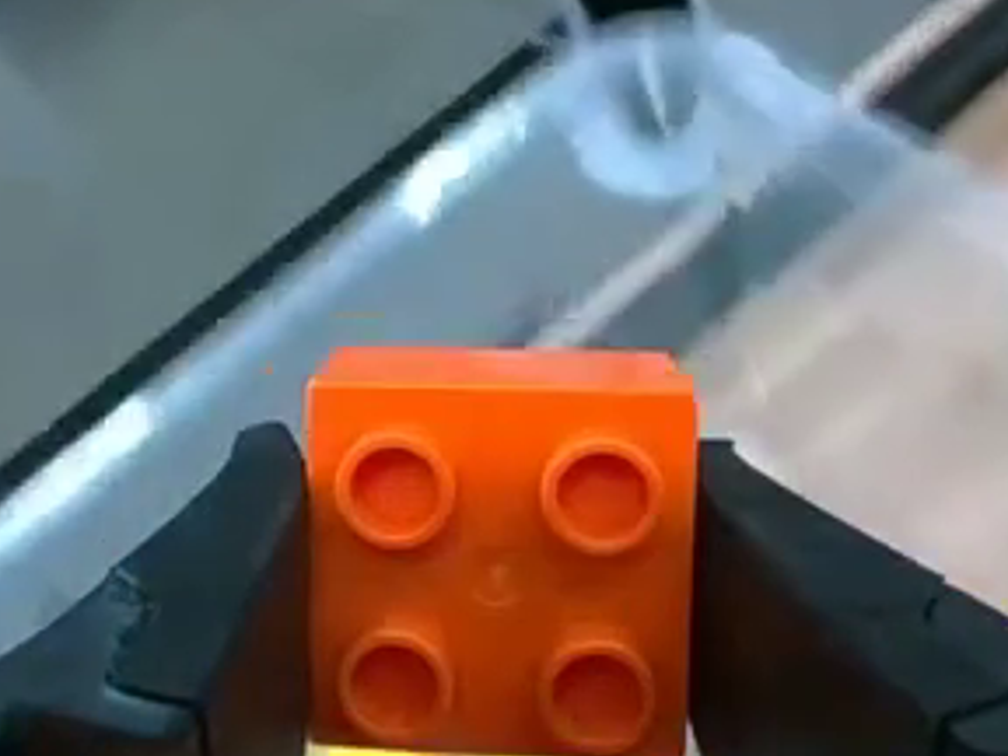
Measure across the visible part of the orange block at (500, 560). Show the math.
Real size ≈ 3.3 cm
Opposite edges: (500, 351), (500, 754)
Size in the image = 754 − 351 = 403 px
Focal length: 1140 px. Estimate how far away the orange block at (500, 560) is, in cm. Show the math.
Depth = focal length × real size ÷ size in the image = 1140 × 3.3 ÷ 403 = 9.3 cm
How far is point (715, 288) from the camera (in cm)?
38.0
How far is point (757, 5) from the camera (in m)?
1.563
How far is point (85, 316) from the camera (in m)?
1.873
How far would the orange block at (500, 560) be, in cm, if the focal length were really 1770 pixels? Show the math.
Depth = focal length × real size ÷ size in the image = 1770 × 3.3 ÷ 403 = 14.5 cm
